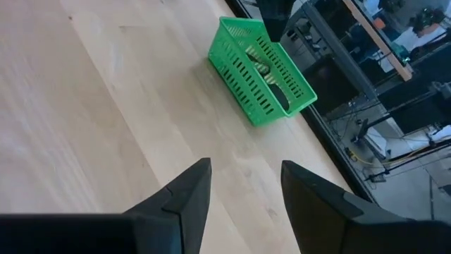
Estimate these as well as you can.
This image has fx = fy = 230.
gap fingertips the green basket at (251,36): 31.1 cm
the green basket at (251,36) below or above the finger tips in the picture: above
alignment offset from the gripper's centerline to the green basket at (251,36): 2.8 cm to the right and 6.6 cm up
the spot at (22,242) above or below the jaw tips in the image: below
